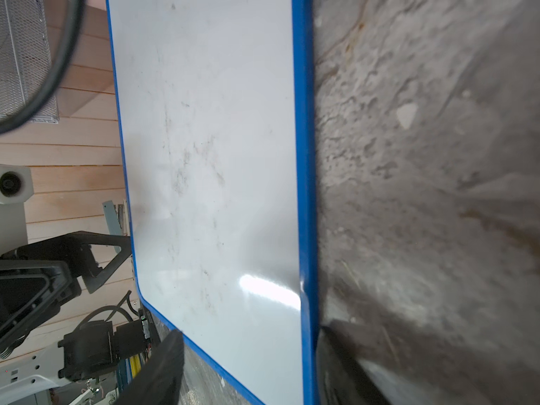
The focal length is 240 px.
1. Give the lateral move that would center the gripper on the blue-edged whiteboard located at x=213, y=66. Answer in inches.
Left: 0.7 in.
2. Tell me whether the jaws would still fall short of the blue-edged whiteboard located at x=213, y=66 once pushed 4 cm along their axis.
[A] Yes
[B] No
A
